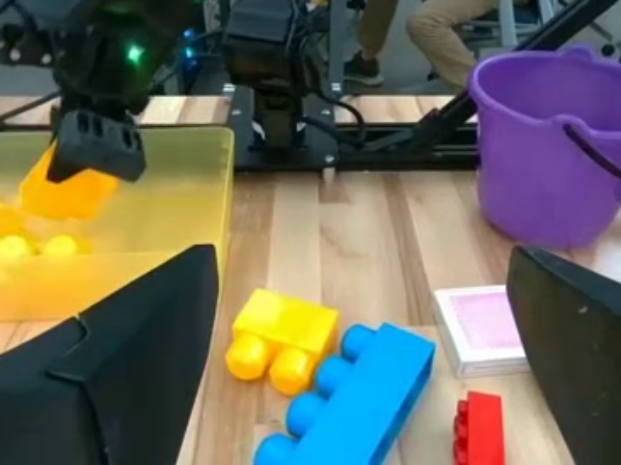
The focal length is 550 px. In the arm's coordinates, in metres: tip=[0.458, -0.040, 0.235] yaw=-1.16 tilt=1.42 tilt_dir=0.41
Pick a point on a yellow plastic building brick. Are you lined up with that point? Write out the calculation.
Yellow plastic building brick: at (284, 326)
Where the gripper would land, going straight down: below the image
Gap right in the image ≈ -0.036 m
Gap up in the image ≈ 0.187 m
Image right, in the arm's axes = (cos(yaw), sin(yaw)) = (cos(-1.16), sin(-1.16)) = (0.399, -0.917)
Image up, in the arm's axes = (-sin(yaw), cos(yaw)) = (0.917, 0.399)
Move = gap right * image right + gap up * image up = -0.036 * (0.399, -0.917) + 0.187 * (0.917, 0.399) = (0.157, 0.108) m
New position = tip + move = (0.458, -0.040) + (0.157, 0.108) = (0.615, 0.068) m
Length of the move = sqrt(0.157^2 + 0.108^2) = 0.191 m
Lined up (within 0.02 m)? 0.191 >= 0.02, so no
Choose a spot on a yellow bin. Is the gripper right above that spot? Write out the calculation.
Yellow bin: at (167, 212)
Where the gripper would land, going straight down: below the image
Gap right in the image ≈ -0.158 m
Gap up in the image ≈ 0.355 m
Image right, in the arm's axes = (cos(yaw), sin(yaw)) = (cos(-1.16), sin(-1.16)) = (0.399, -0.917)
Image up, in the arm's axes = (-sin(yaw), cos(yaw)) = (0.917, 0.399)
Move = gap right * image right + gap up * image up = -0.158 * (0.399, -0.917) + 0.355 * (0.917, 0.399) = (0.262, 0.287) m
New position = tip + move = (0.458, -0.040) + (0.262, 0.287) = (0.720, 0.247) m
Length of the move = sqrt(0.262^2 + 0.287^2) = 0.389 m
Lined up (within 0.02 m)? 0.389 >= 0.02, so no
